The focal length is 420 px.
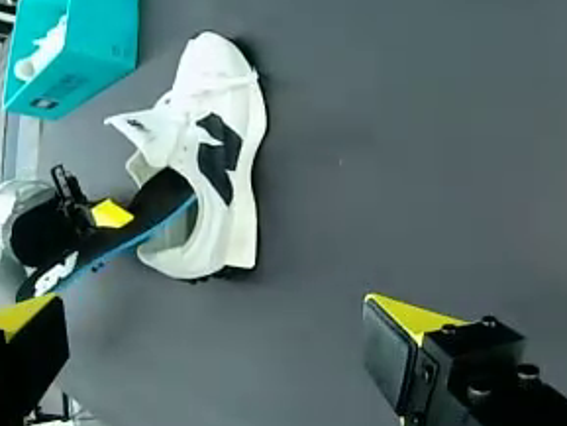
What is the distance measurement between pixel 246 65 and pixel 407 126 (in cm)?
20.3

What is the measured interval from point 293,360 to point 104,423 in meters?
0.51

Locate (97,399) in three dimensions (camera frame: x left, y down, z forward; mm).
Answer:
(349, 387, 704)

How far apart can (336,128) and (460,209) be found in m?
0.15

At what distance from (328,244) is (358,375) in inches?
5.36

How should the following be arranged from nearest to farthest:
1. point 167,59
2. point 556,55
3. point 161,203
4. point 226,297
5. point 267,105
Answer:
point 556,55 → point 161,203 → point 267,105 → point 226,297 → point 167,59

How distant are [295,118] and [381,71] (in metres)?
0.11

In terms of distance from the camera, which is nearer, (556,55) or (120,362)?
(556,55)

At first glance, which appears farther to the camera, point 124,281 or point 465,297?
point 124,281

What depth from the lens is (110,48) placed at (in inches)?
23.11

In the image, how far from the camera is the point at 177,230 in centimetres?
42.4

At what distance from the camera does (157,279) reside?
0.57 metres

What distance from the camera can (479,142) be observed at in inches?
12.45

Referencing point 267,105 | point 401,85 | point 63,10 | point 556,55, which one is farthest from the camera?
point 63,10

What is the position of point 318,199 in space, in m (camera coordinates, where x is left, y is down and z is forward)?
(-0.036, -0.013, 0.416)

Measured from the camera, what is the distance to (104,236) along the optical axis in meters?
0.38

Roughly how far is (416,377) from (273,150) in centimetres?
38.5

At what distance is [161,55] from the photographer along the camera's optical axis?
0.58 meters

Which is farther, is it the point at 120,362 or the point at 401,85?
the point at 120,362

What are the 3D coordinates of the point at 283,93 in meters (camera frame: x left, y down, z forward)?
(-0.002, -0.131, 0.442)

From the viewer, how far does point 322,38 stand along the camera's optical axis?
16.10 inches

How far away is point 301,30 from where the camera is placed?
42.5 centimetres

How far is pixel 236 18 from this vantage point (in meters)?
0.49
